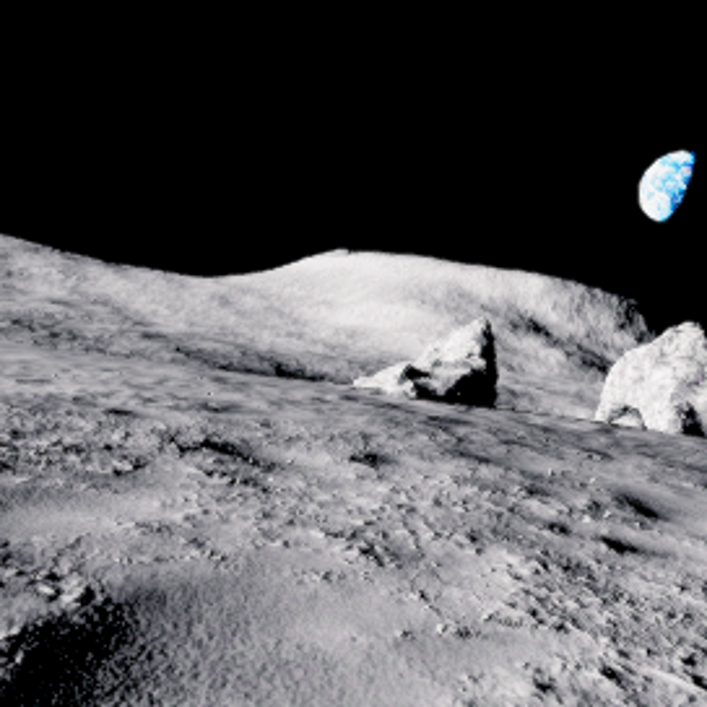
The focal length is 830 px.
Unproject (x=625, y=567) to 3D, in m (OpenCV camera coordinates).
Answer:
(1.27, 1.01, 3.63)

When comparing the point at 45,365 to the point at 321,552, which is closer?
the point at 321,552

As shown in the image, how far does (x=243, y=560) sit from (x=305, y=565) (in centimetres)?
23

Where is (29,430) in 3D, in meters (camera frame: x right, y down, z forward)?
(-1.87, 0.50, 5.40)

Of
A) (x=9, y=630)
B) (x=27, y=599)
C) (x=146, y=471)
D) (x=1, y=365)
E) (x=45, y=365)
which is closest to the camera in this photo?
(x=9, y=630)

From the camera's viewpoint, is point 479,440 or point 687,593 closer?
point 687,593

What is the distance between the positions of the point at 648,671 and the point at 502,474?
11.8 ft

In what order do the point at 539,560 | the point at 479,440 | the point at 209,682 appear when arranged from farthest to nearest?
the point at 479,440, the point at 539,560, the point at 209,682

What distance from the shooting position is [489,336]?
137 feet

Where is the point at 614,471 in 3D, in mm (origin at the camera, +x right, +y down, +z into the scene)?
(2415, 1113, 7264)

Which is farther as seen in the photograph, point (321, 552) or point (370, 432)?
point (370, 432)

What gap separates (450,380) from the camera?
67.3 ft

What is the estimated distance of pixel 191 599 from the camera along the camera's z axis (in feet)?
8.93

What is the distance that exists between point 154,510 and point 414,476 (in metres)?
2.10

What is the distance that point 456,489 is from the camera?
516 centimetres

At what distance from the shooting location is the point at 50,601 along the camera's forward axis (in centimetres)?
257

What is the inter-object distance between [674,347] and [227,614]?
36452mm

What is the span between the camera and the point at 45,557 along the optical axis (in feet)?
9.78

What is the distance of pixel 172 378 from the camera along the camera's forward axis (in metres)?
12.6

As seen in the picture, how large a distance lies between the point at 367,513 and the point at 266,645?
1871 mm

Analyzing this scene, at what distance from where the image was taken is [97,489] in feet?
13.3

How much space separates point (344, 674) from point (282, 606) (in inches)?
21.3

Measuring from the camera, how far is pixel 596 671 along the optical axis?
2371mm
